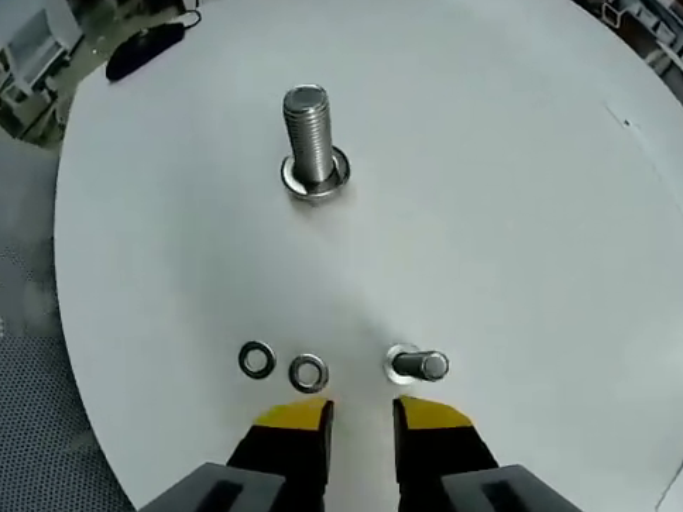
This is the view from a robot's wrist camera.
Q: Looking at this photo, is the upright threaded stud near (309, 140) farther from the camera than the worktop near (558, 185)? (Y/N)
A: N
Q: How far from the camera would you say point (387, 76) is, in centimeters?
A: 20.8 cm
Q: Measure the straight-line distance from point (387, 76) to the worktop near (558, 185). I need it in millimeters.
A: 156 mm
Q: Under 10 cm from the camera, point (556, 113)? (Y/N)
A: N
